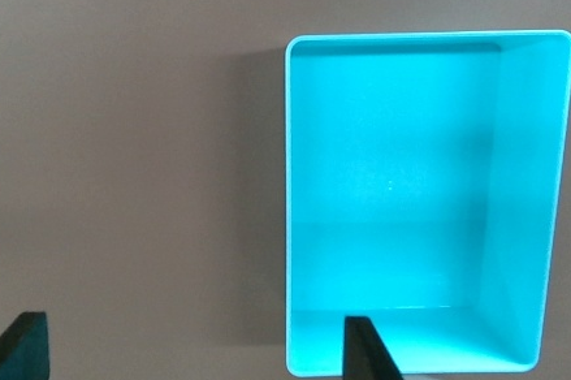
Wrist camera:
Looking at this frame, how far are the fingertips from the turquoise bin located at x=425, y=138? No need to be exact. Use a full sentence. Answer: From the fingertips, the distance to the turquoise bin comes to 0.43 m.
